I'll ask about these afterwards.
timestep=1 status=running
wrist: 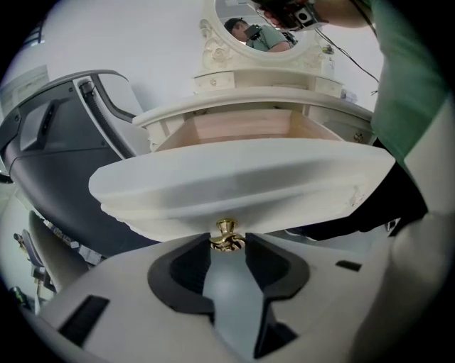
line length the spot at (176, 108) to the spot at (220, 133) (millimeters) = 142
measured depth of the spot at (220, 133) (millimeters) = 306
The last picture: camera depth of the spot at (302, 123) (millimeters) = 218
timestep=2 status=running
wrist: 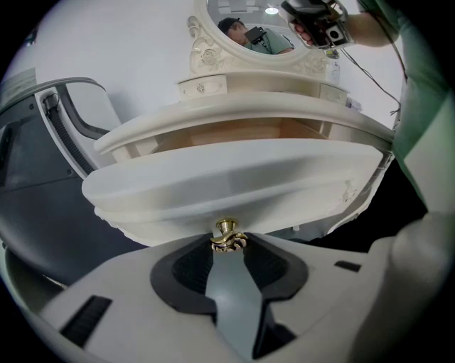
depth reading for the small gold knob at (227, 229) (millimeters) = 104
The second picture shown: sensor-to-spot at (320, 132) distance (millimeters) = 168
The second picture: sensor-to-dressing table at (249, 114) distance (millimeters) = 118
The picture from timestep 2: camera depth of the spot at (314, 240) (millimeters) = 492
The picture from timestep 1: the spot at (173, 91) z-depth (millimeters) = 472
